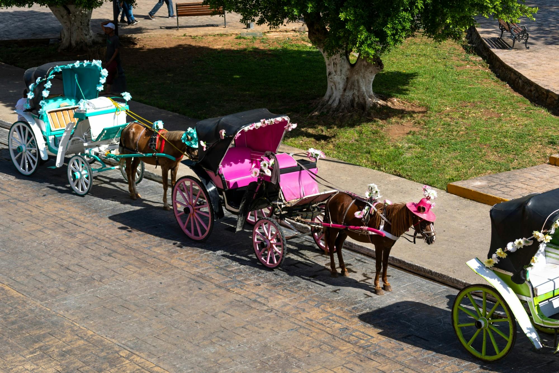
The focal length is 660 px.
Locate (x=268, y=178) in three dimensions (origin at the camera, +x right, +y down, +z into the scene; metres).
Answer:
(-0.15, -0.11, 9.17)

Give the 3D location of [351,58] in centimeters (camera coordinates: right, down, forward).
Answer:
(213, -381, 1970)

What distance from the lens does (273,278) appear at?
895 centimetres

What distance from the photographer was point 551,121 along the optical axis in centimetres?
1489

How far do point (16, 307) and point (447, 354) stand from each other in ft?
17.0

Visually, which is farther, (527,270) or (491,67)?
(491,67)

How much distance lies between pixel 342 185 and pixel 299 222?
7.27 feet

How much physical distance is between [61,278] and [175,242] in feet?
5.94

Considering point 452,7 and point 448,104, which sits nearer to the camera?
point 452,7

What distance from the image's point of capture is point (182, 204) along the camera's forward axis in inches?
402

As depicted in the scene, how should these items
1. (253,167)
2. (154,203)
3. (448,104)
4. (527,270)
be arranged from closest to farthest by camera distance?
(527,270) < (253,167) < (154,203) < (448,104)

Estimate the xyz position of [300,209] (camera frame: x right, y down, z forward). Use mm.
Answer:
(295, 320, 9141)

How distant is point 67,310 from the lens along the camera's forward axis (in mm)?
8094

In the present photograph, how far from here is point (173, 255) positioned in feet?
31.6

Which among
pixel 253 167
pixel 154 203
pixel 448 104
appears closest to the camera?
pixel 253 167

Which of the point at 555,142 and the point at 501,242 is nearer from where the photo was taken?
the point at 501,242

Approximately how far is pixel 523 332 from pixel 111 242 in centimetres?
597

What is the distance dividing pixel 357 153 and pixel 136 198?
4.54 m

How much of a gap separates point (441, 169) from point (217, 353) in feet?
22.7

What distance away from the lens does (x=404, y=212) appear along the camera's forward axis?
25.6 feet

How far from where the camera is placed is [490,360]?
22.7ft

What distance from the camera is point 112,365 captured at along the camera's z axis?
6.95 meters

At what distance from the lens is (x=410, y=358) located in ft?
23.1
